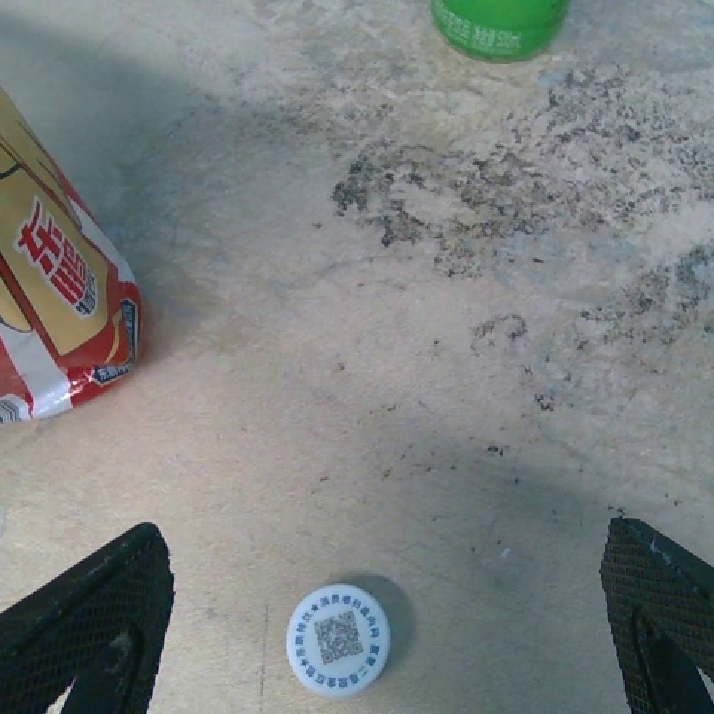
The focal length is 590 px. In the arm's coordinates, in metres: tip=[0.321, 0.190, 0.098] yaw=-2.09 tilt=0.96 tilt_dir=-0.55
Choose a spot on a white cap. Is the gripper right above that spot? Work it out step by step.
White cap: pixel (339, 632)
Going straight down, the gripper lands at: (377, 595)
Error right in the picture ≈ -0.012 m
Error up in the picture ≈ -0.010 m
Picture right, in the arm's axes = (cos(yaw), sin(yaw)) = (cos(-2.09), sin(-2.09)) = (-0.496, -0.868)
Picture up, in the arm's axes = (-sin(yaw), cos(yaw)) = (0.868, -0.496)
Move = error right * picture right + error up * picture up = -0.012 * (-0.496, -0.868) + (-0.010) * (0.868, -0.496) = (-0.003, 0.015) m
Goal = tip + move = (0.321, 0.190) + (-0.003, 0.015) = (0.318, 0.205) m
Length of the move = sqrt((-0.003)^2 + 0.015^2) = 0.015 m
Lined up (within 0.02 m)? 0.015 < 0.02, so yes
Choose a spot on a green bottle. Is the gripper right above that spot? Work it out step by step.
Green bottle: pixel (499, 30)
Going straight down, the gripper lands at: (377, 595)
Error right in the picture ≈ 0.056 m
Error up in the picture ≈ 0.239 m
Picture right, in the arm's axes = (cos(yaw), sin(yaw)) = (cos(-2.09), sin(-2.09)) = (-0.496, -0.868)
Picture up, in the arm's axes = (-sin(yaw), cos(yaw)) = (0.868, -0.496)
Move = error right * picture right + error up * picture up = 0.056 * (-0.496, -0.868) + 0.239 * (0.868, -0.496) = (0.180, -0.167) m
Goal = tip + move = (0.321, 0.190) + (0.180, -0.167) = (0.501, 0.023) m
Length of the move = sqrt(0.180^2 + (-0.167)^2) = 0.246 m
Lined up (within 0.02 m)? 0.246 >= 0.02, so no
